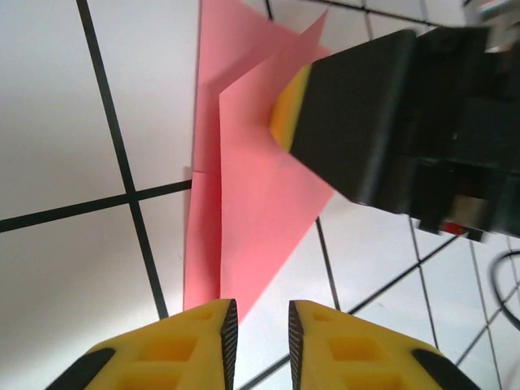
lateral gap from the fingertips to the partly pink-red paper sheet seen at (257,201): Left by 0.1 inches.
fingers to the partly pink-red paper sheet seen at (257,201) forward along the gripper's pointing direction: 3.1 inches.
